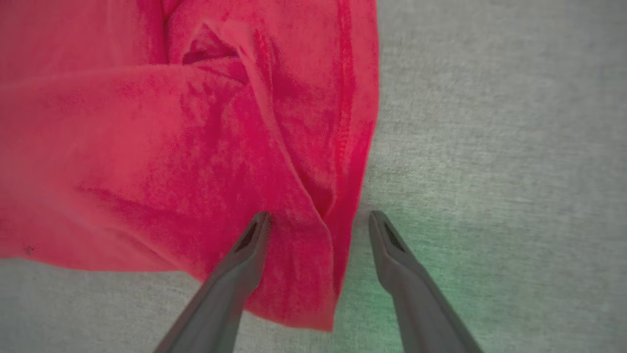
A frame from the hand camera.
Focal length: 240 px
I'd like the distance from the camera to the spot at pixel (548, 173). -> 102 mm
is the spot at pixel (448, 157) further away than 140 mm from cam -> nope
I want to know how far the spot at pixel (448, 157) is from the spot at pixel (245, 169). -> 91 mm
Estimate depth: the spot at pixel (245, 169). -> 111 mm
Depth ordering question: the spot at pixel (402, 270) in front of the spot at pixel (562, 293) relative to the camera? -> yep
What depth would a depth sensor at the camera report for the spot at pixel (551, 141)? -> 102 mm
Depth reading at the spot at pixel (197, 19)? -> 118 mm
